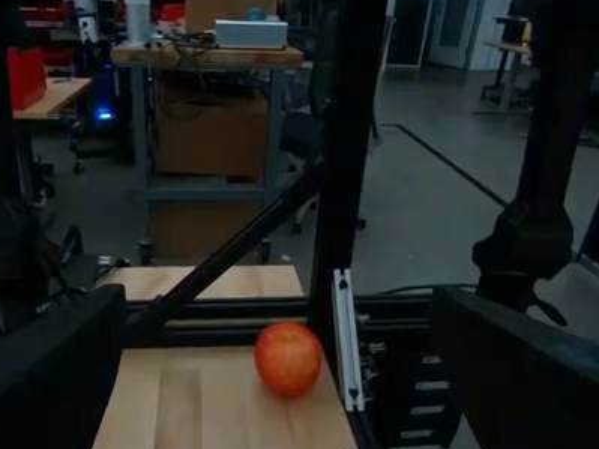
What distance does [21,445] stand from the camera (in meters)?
0.060

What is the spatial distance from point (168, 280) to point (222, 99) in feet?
5.406

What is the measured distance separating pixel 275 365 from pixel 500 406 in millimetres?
432

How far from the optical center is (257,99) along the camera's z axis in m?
2.272

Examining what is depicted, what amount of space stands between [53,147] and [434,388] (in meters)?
3.632

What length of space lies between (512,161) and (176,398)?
4135 mm

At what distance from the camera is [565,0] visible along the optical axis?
49.8 centimetres

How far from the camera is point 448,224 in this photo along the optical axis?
2.961 m

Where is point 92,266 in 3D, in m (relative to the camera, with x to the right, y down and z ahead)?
(-0.302, 0.061, 0.678)

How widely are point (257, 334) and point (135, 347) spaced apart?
148 mm

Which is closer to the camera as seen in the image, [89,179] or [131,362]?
[131,362]

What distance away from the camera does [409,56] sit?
5562 mm

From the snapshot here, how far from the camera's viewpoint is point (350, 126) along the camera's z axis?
49.2cm

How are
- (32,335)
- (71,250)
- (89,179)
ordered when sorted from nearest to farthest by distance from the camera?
(32,335), (71,250), (89,179)

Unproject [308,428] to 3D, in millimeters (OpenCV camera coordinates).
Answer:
(8, 207, 493)

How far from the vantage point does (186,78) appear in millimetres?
2263

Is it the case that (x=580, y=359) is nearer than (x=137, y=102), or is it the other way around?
(x=580, y=359)

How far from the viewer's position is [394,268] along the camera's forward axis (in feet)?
8.035

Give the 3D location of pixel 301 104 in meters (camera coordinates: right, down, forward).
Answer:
(0.000, -0.733, 2.991)

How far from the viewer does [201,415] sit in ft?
1.611

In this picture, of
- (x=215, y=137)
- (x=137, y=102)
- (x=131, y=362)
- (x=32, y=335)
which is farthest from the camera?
(x=215, y=137)

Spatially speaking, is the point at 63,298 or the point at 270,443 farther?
the point at 63,298

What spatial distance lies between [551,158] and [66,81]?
2286 mm
